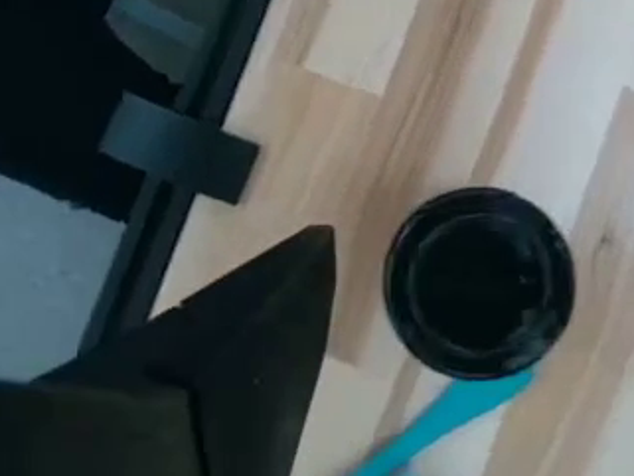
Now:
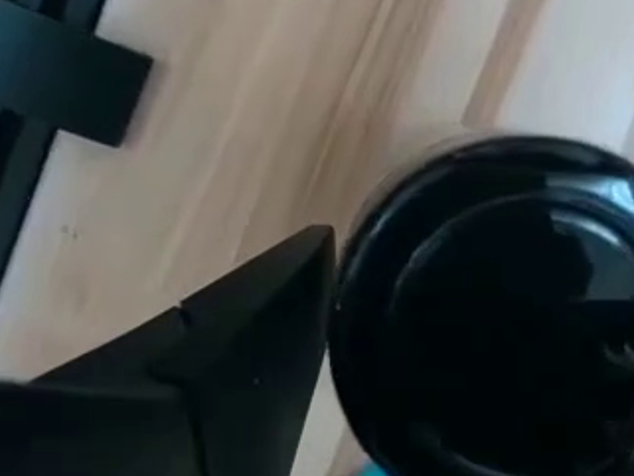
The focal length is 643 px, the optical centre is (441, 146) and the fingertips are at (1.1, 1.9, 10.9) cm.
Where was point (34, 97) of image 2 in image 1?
[182, 171]
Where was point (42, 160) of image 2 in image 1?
[185, 215]
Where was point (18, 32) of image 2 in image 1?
[173, 128]
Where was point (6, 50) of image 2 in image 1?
[165, 140]
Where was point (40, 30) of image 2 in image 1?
[186, 127]
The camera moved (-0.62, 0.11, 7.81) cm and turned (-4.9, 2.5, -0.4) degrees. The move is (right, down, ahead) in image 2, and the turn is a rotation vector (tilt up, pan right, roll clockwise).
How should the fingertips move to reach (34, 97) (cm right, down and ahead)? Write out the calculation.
In image 1: (182, 171)
Lens distortion: small
Without the rotation = (182, 171) rotated by (4.9, -2.5, 0.4) degrees = (149, 114)
Parallax in x = 149 - 34 = 115 px
Pixels from centre = 149 - 441 = -292 px
Depth = (focal length * move right - pixels from centre * move ahead) / parallax = (643 * (-0.62) - (-292) * 7.81) / 115 = (-398.66 - (-2280.52)) / 115 = 1881.86 / 115 = 16.4 cm
Right of the camera = (x - centre x) * depth / focal length = (34 - 441) * 16.4 / 643 = -10.4 cm
Down from the camera = (y - centre y) * depth / focal length = (97 - 146) * 16.4 / 643 = -1.2 cm
Offset = (right, down, depth) - fingertips = (-10.4, -1.2, 16.4) - (1.1, 1.9, 10.9) = (-11.5, -3.1, 5.5) cm
Would the fingertips close on that exact spot? no
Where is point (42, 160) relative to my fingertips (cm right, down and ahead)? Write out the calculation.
In image 1: (185, 215)
Lens distortion: small
Without the rotation = (185, 215) rotated by (4.9, -2.5, 0.4) degrees = (153, 159)
Parallax in x = 153 - 42 = 111 px
Pixels from centre = 153 - 441 = -288 px
Depth = (focal length * move right - pixels from centre * move ahead) / parallax = (643 * (-0.62) - (-288) * 7.81) / 111 = (-398.66 - (-2249.28)) / 111 = 1850.62 / 111 = 16.7 cm
Right of the camera = (x - centre x) * depth / focal length = (42 - 441) * 16.7 / 643 = -10.4 cm
Down from the camera = (y - centre y) * depth / focal length = (160 - 146) * 16.7 / 643 = 0.4 cm
Offset = (right, down, depth) - fingertips = (-10.4, 0.4, 16.7) - (1.1, 1.9, 10.9) = (-11.5, -1.5, 5.8) cm
Would the fingertips close on that exact spot? no
